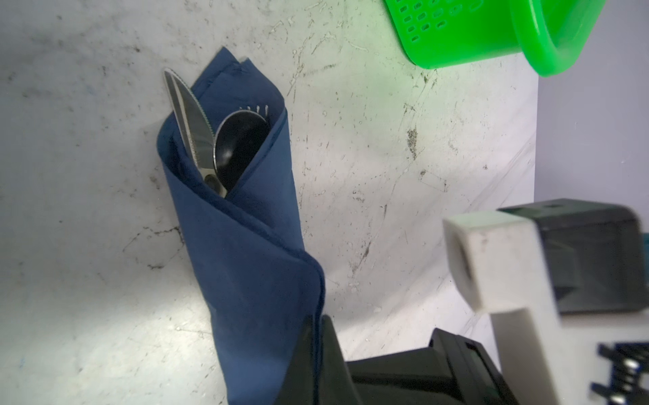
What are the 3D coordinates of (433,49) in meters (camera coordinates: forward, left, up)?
(0.182, -0.092, 0.112)

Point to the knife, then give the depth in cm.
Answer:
(190, 118), 11.9 cm

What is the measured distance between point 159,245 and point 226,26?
11.8cm

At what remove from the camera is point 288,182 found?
0.15m

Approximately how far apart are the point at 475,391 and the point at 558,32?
0.22 meters

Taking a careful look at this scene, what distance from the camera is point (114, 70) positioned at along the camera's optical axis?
0.343 feet

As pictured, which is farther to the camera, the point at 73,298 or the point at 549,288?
the point at 73,298

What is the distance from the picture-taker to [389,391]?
0.323 ft

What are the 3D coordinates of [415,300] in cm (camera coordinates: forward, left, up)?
(23.4, -10.0, -9.7)

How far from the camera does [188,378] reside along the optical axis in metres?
0.13

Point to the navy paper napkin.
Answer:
[245, 262]

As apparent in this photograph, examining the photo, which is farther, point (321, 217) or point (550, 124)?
point (550, 124)

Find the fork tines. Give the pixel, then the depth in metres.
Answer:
(254, 108), 0.136 metres

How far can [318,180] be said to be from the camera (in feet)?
0.54

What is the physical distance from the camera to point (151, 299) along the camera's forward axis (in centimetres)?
11.6

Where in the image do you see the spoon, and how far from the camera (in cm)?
(239, 147), 13.0 cm

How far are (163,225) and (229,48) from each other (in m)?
0.10

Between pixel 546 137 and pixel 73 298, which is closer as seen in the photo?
pixel 73 298

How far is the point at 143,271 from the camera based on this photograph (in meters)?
0.11

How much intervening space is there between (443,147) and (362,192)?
127 mm

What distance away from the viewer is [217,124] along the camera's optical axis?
0.12 m
